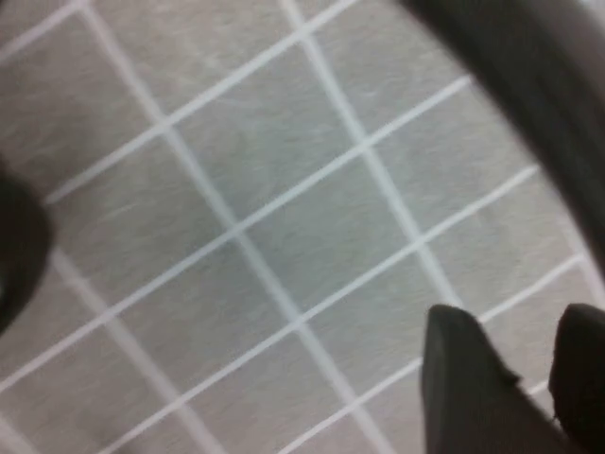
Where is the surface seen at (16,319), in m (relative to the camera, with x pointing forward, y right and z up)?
(0.162, -0.078, -0.024)

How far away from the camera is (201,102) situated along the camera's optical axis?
0.508 ft

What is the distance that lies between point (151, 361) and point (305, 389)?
48 millimetres

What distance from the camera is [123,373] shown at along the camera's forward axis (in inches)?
6.71

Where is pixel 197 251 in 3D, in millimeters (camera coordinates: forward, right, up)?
(165, -29, -5)

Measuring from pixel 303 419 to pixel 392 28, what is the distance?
120 millimetres

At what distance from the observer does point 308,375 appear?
7.06 inches

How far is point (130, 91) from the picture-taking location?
5.98 inches

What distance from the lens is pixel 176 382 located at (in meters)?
0.174

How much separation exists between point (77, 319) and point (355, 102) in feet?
0.328

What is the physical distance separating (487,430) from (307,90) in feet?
0.364

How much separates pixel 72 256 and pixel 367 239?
3.32 inches

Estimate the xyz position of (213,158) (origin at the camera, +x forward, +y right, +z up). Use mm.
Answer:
(159, -23, 21)

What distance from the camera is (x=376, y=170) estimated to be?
166 millimetres

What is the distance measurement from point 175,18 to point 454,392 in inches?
4.61

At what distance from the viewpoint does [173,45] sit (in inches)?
5.93

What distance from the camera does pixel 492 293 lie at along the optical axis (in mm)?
181

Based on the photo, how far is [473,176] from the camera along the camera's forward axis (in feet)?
0.558
